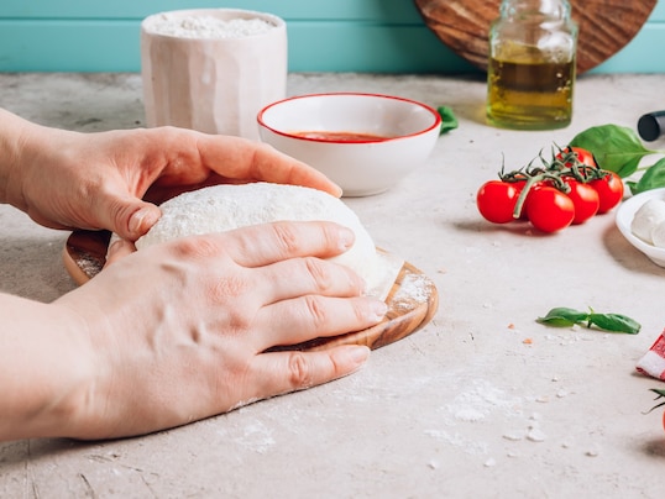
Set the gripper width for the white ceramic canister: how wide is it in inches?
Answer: 4.5
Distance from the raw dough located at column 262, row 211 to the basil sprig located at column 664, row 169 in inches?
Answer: 13.9
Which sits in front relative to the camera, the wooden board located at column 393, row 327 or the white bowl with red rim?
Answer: wooden board
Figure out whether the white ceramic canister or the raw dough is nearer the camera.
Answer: raw dough
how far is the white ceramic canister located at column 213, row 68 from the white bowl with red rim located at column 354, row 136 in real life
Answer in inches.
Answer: 5.1
